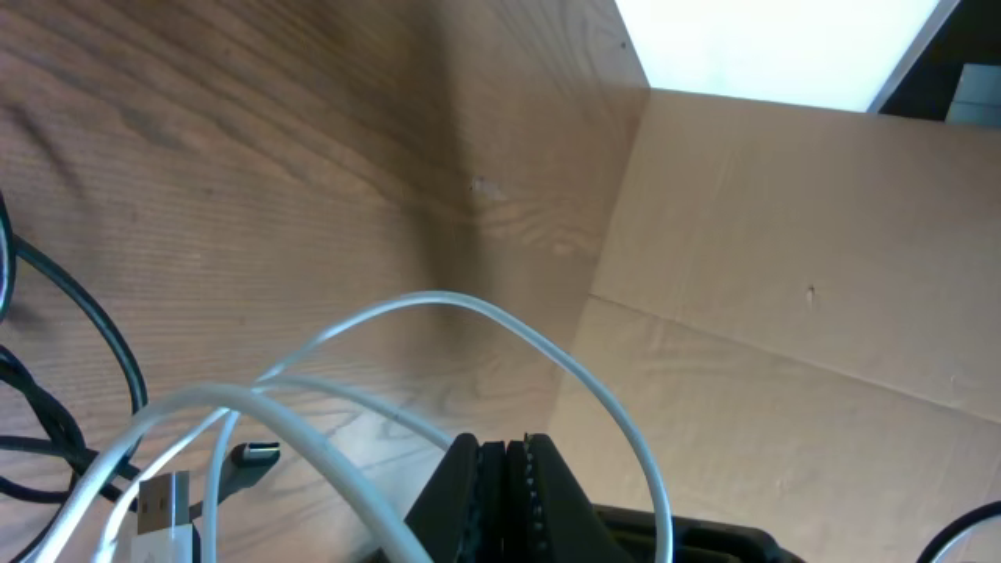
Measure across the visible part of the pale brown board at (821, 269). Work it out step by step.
Physical size ≈ 41.3 cm
Endpoints: (795, 357), (867, 116)
Size in pixels = sqrt((867 - 795)^2 + (357 - 116)^2) = 252 px
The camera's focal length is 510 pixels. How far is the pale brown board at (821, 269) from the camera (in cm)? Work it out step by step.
Distance from the camera = focal length * physical size / size in pixels = 510 * 41.3 / 252 = 83.6 cm
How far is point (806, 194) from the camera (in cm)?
85.5
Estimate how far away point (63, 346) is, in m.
0.23
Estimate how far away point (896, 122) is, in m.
0.81
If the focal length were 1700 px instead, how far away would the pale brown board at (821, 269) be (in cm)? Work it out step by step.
Distance from the camera = focal length * physical size / size in pixels = 1700 * 41.3 / 252 = 278.6 cm
